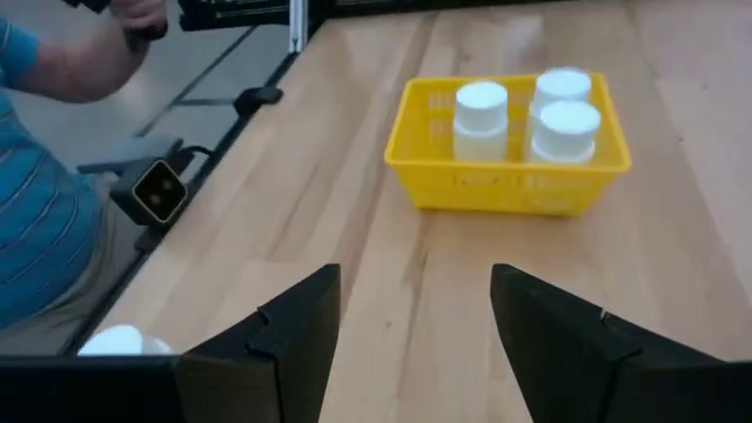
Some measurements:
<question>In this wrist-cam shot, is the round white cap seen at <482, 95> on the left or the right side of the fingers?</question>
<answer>Right</answer>
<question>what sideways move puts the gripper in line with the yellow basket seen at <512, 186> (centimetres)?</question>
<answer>8.1 cm to the right</answer>
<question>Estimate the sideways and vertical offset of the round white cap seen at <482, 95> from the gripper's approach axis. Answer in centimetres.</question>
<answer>6.4 cm to the right / 3.9 cm up</answer>
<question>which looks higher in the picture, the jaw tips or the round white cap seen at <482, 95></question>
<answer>The round white cap seen at <482, 95></answer>
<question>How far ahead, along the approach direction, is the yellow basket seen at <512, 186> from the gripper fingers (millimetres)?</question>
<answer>154 mm</answer>
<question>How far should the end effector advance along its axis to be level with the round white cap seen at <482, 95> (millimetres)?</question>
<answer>189 mm</answer>
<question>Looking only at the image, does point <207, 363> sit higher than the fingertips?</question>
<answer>No</answer>
